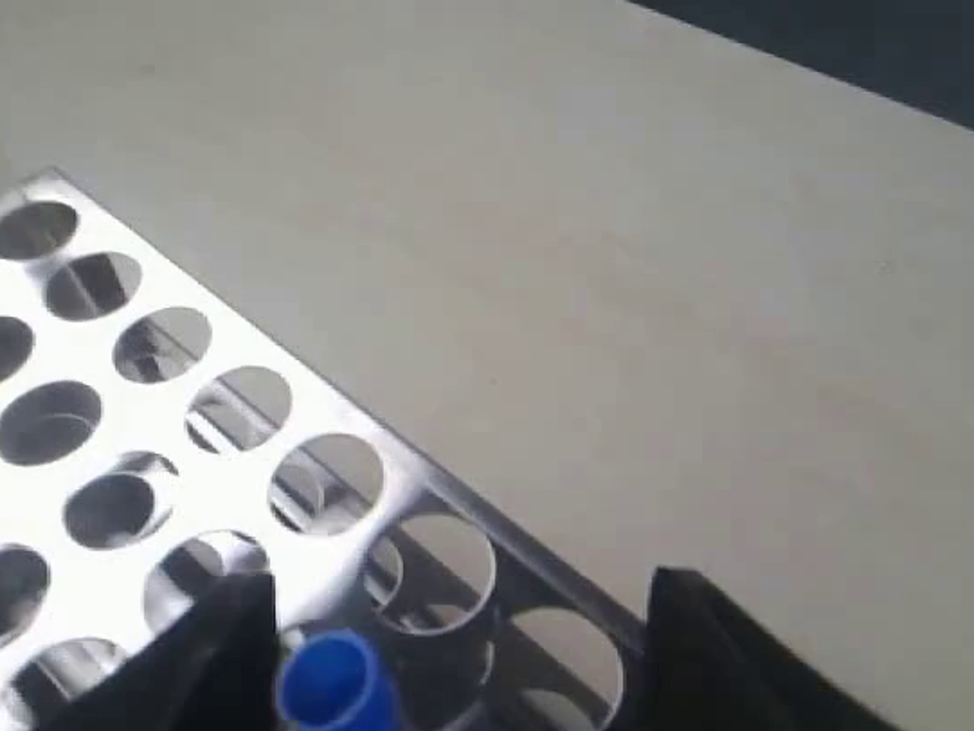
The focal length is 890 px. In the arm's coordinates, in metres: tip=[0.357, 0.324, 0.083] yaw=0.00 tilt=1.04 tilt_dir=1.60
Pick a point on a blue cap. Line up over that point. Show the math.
Blue cap: at (333, 694)
Going straight down, the gripper lands at: (469, 684)
Gap right in the picture ≈ -0.015 m
Gap up in the picture ≈ -0.013 m
Picture right, in the arm's axes = (cos(yaw), sin(yaw)) = (cos(0.00), sin(0.00)) = (1.000, 0.000)
Picture up, in the arm's axes = (-sin(yaw), cos(yaw)) = (0.000, 1.000)
Move = gap right · picture right + gap up · picture up = -0.015 · (1.000, 0.000) + (-0.013) · (0.000, 1.000) = (-0.015, -0.013) m
Goal = tip + move = (0.357, 0.324) + (-0.015, -0.013) = (0.342, 0.311) m
Distance to move = √((-0.015)² + (-0.013)²) = 0.01985 m
Lined up before the move (within 0.02 m)? 0.01985 < 0.02, so yes
